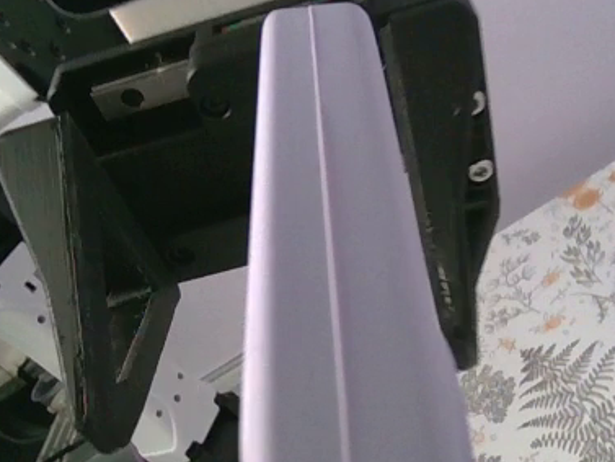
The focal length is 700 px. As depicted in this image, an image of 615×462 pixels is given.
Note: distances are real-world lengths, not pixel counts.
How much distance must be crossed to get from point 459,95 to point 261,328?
0.104m

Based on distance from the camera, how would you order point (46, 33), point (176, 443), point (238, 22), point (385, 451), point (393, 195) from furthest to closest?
point (176, 443) > point (46, 33) > point (238, 22) > point (393, 195) > point (385, 451)

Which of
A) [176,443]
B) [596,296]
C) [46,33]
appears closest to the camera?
[46,33]

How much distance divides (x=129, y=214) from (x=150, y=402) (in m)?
0.346

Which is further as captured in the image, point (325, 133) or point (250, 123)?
point (250, 123)

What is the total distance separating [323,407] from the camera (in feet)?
0.205

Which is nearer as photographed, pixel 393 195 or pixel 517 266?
pixel 393 195

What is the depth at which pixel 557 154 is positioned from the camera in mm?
764

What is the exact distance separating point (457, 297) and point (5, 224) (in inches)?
15.92

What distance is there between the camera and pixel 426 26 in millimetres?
160

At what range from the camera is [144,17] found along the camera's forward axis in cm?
19.8

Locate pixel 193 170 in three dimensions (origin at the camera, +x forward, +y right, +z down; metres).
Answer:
(0.201, -0.032, -0.017)

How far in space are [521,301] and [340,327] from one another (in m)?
0.612

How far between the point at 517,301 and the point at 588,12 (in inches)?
11.69

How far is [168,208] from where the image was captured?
207mm

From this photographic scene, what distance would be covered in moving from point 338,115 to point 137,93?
11.7cm

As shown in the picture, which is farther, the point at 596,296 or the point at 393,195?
the point at 596,296

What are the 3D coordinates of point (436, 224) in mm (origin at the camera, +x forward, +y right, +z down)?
(144, 27, -1)

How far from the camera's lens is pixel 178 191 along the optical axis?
0.671 feet

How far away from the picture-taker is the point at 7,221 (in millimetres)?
471

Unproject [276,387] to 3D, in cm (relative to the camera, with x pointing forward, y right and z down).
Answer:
(6.4, -0.3, 1.4)

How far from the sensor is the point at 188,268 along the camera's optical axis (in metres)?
0.216

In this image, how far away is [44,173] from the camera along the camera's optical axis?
16.8cm
